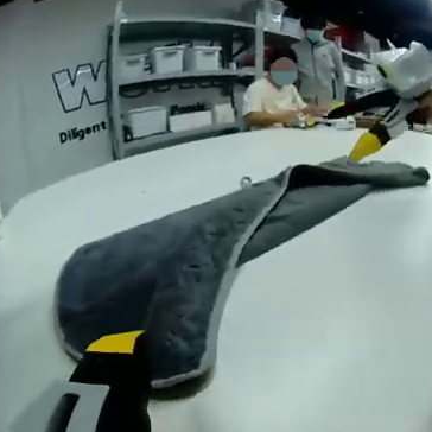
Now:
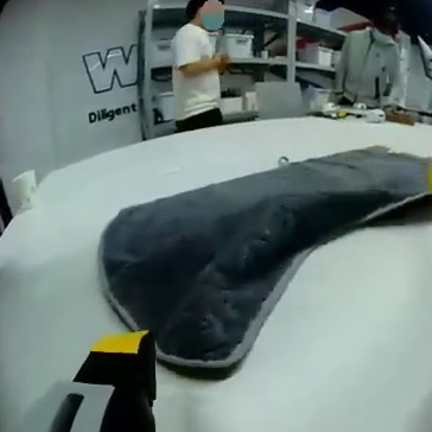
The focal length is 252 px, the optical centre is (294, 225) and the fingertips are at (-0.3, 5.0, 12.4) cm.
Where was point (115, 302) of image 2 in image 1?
[70, 348]
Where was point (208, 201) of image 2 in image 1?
[163, 234]
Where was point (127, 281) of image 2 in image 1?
[82, 327]
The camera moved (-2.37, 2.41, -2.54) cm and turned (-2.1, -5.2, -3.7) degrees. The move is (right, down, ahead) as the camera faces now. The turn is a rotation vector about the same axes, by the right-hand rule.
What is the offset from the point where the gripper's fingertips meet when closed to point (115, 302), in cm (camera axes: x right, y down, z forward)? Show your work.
Same point in image 1: (70, 348)
Lens distortion: too large to triangulate
Depth by eye ≈ 17.1 cm
Right of the camera ≈ -15.6 cm
Down from the camera ≈ 6.7 cm
From the fingertips = (right, down, depth) - fingertips = (-15.6, 6.7, 17.1) - (-0.3, 5.0, 12.4) = (-15.3, 1.7, 4.7) cm
If I closed now, would that point be between the fingertips? no
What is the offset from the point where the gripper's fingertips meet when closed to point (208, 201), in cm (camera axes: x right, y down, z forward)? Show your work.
Same point in image 1: (163, 234)
Lens distortion: too large to triangulate
Depth by eye ≈ 34.4 cm
Right of the camera ≈ -12.3 cm
Down from the camera ≈ -3.5 cm
From the fingertips = (right, down, depth) - fingertips = (-12.3, -3.5, 34.4) - (-0.3, 5.0, 12.4) = (-12.0, -8.5, 22.0) cm
If I closed now, would that point be between the fingertips? no
